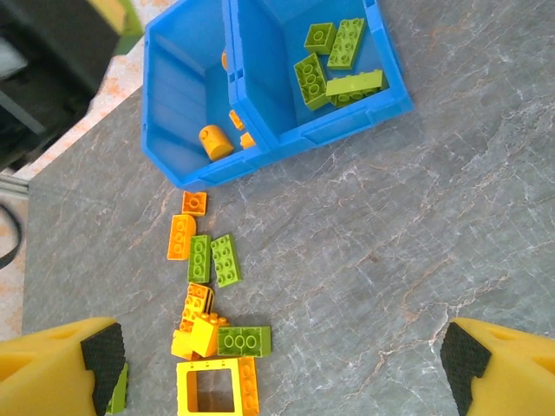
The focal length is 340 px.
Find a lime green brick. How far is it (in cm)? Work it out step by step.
Position in the image: (309, 71)
Edges: (299, 86), (326, 78)
Size in the image = √((326 - 299)² + (86 - 78)²) = 28 px
Physical size ≈ 3.5 cm
Distance from the camera = focal length · physical size / size in the image = 340 · 3.5 / 28 = 42.5 cm
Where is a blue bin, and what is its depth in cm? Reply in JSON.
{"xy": [189, 93], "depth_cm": 51.4}
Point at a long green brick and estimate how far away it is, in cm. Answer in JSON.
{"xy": [345, 90], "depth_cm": 37.3}
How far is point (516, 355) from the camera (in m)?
0.068
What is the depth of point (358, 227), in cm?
36.8
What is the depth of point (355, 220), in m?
0.372
